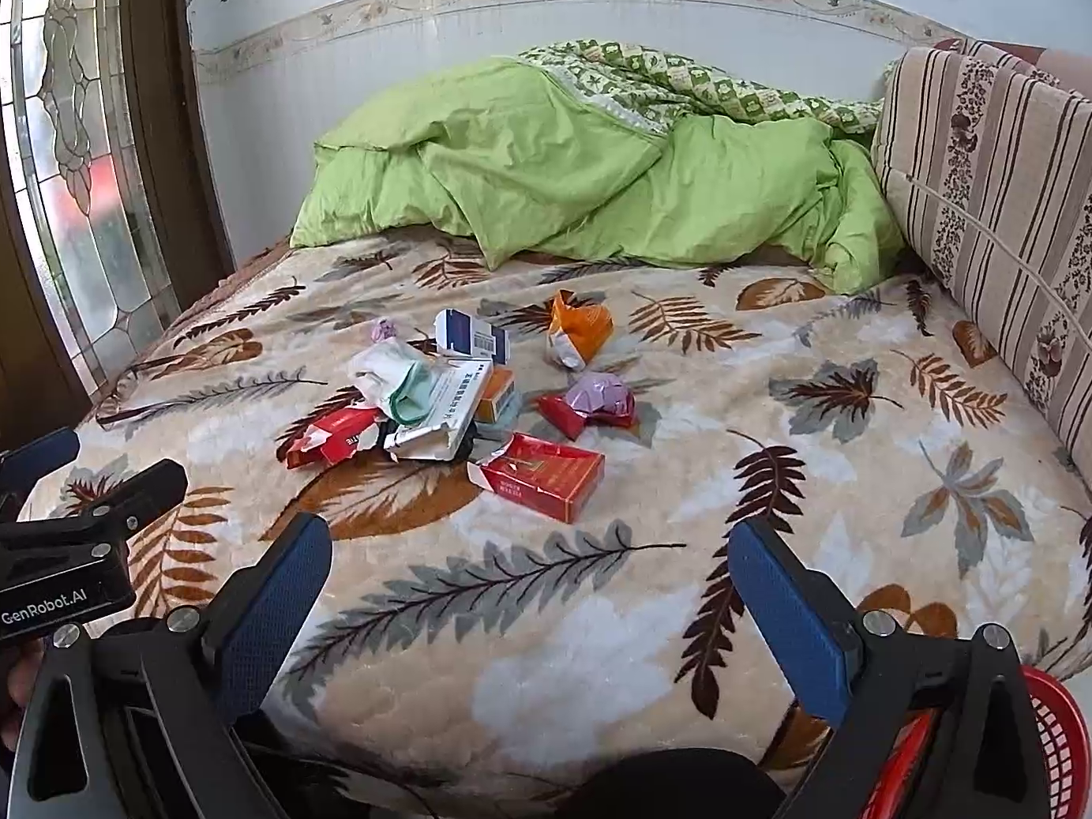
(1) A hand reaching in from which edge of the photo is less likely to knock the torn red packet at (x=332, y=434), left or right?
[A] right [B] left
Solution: [A]
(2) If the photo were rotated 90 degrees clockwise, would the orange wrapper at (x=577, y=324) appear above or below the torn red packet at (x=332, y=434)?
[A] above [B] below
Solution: [B]
